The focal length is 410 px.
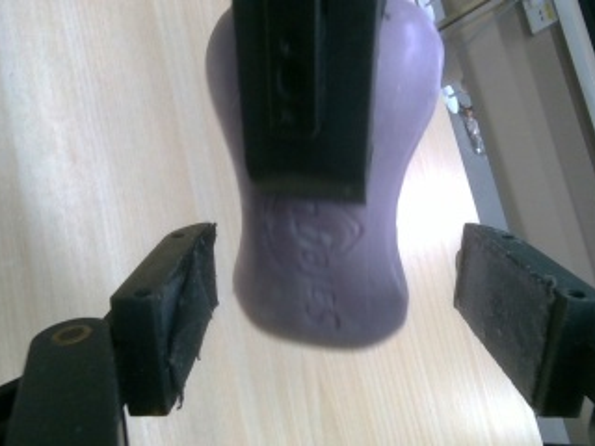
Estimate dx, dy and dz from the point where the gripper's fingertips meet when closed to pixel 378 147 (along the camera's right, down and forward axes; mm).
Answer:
(9, -23, -23)

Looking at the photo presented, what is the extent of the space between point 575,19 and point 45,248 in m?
1.375

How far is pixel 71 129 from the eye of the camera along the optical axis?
7.33 inches

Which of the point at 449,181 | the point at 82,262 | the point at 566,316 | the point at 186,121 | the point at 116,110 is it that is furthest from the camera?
the point at 449,181

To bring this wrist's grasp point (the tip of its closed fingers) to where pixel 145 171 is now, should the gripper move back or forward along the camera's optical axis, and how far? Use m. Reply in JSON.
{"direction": "forward", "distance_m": 0.095}

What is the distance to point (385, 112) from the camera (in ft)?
0.281

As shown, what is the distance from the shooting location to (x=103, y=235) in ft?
0.610

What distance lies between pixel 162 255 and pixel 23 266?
11.6cm

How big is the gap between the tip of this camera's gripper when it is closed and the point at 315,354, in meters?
0.172

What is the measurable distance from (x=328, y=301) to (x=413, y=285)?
0.954 ft

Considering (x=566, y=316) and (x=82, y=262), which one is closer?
(x=566, y=316)

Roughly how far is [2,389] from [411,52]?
0.094m

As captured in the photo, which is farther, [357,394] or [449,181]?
[449,181]

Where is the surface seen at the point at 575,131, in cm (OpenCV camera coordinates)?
(93.9, -31.1, 135.2)

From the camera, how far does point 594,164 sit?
4.385 feet

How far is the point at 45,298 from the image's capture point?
16.4cm

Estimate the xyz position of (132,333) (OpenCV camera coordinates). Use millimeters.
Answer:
(-27, 18, 67)

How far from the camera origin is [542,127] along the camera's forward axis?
1.485 metres

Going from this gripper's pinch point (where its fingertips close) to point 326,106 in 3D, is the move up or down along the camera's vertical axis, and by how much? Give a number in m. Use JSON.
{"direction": "up", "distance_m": 0.023}

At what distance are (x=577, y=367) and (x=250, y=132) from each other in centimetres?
7.0

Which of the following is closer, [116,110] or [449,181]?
[116,110]

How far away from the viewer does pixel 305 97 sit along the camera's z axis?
0.057 metres

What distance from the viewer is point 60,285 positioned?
16.9 centimetres

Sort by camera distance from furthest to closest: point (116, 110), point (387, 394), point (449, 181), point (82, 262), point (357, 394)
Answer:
1. point (449, 181)
2. point (387, 394)
3. point (357, 394)
4. point (116, 110)
5. point (82, 262)

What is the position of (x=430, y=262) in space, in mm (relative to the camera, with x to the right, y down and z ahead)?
(134, 40, 408)

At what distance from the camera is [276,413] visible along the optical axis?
0.233 meters

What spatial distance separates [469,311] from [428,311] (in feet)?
1.000
